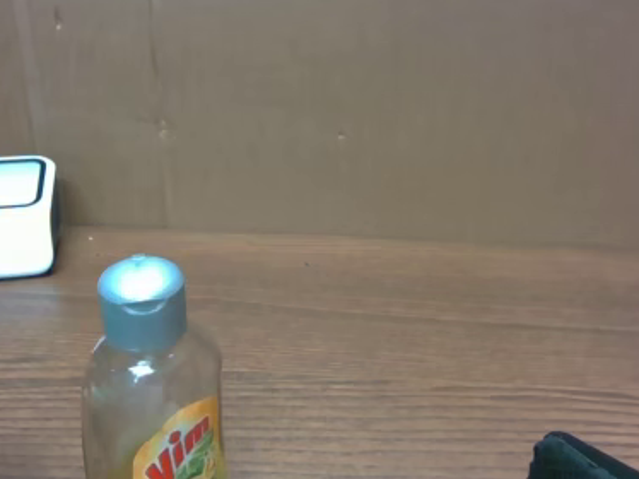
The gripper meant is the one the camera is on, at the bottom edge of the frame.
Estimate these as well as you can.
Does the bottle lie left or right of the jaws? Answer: left
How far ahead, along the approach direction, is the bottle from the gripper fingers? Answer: around 0.088 m
